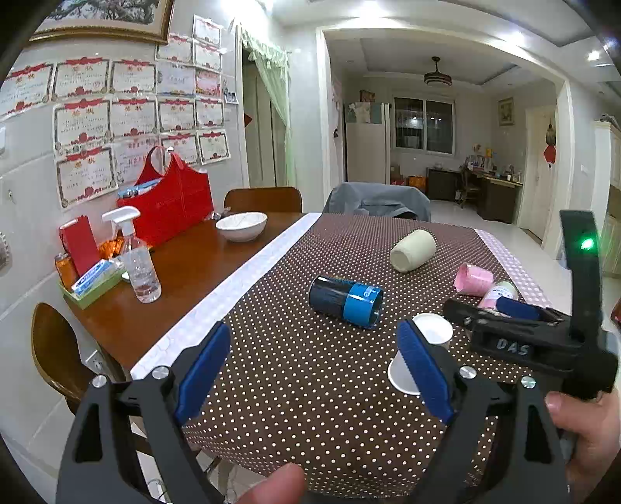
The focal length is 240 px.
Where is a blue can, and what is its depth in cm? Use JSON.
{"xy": [352, 301], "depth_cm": 34.5}
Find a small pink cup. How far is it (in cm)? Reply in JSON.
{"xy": [473, 280], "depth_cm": 38.4}
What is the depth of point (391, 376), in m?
0.272
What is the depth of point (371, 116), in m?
3.237
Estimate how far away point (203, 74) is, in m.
0.972
